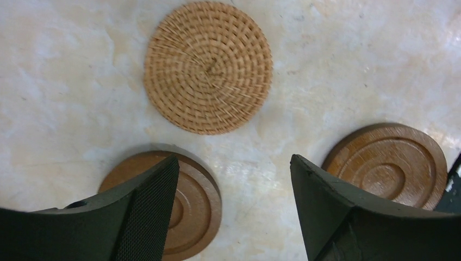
tool tip to the tan woven coaster near x=209, y=63 along axis (cm) ... 7.0
the tan woven coaster near x=209, y=63 horizontal side vs hand ... left
